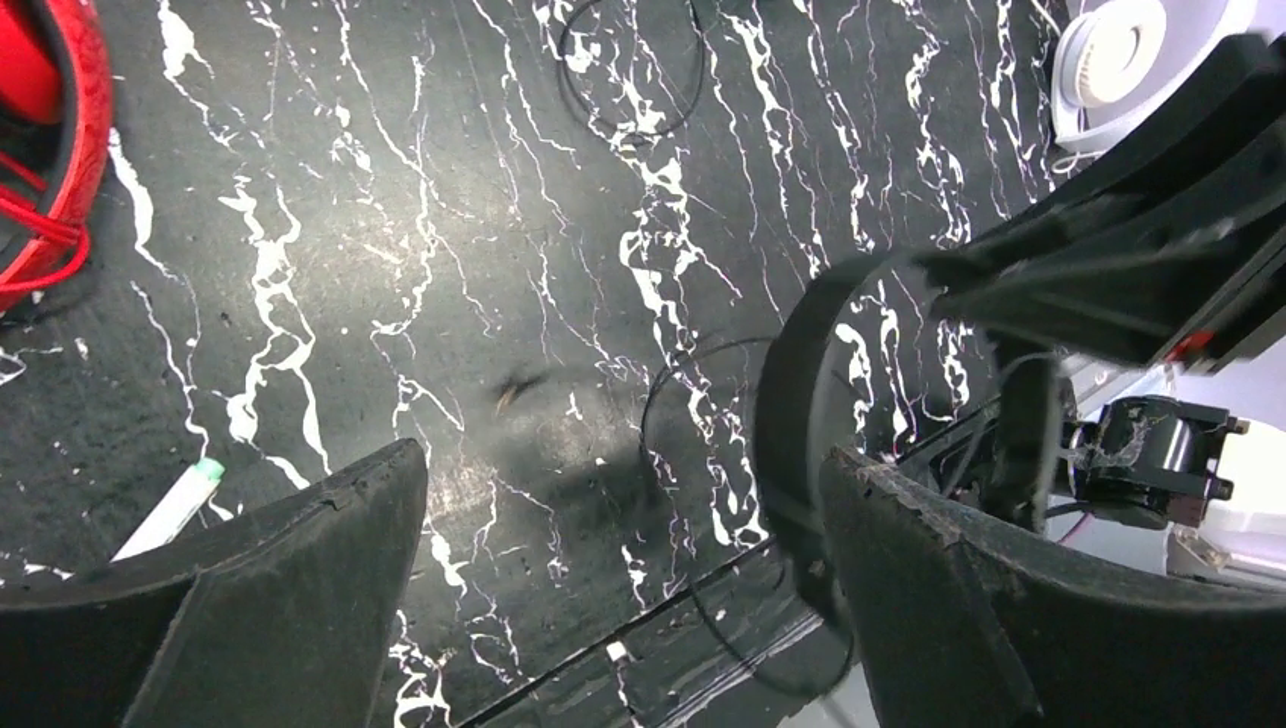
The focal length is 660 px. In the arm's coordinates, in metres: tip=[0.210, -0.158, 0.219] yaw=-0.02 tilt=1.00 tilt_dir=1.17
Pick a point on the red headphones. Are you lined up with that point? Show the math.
Red headphones: pixel (55, 76)
Spot straight below the gripper: (420, 412)
Gap right in the picture ≈ -0.132 m
Gap up in the picture ≈ 0.115 m
Picture right, in the arm's axes = (cos(yaw), sin(yaw)) = (cos(-0.02), sin(-0.02)) = (1.000, -0.020)
Picture up, in the arm's axes = (-sin(yaw), cos(yaw)) = (0.020, 1.000)
Move = gap right × picture right + gap up × picture up = -0.132 × (1.000, -0.020) + 0.115 × (0.020, 1.000) = (-0.130, 0.118) m
New position = tip + move = (0.210, -0.158) + (-0.130, 0.118) = (0.080, -0.040) m
Distance to move = √((-0.130)² + 0.118²) = 0.176 m
Lined up (within 0.02 m)? 0.176 ≥ 0.02, so no
